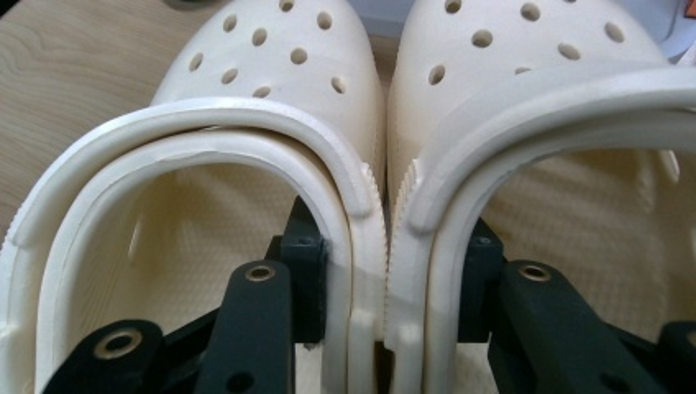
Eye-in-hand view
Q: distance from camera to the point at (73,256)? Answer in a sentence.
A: The z-distance from the camera to the point at (73,256) is 8.1 cm.
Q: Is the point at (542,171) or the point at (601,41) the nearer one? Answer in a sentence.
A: In the depth comparison of the point at (542,171) and the point at (601,41), the closer one is the point at (601,41).
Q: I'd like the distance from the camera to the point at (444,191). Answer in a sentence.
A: In this image, the depth of the point at (444,191) is roughly 6.7 cm.
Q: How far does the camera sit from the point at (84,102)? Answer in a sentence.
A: The point at (84,102) sits 25.4 cm from the camera.
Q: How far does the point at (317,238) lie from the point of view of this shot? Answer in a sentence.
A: The point at (317,238) is at a depth of 7.7 cm.
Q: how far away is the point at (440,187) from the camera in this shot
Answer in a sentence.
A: Measured from the camera, the point at (440,187) is 6.7 cm away.
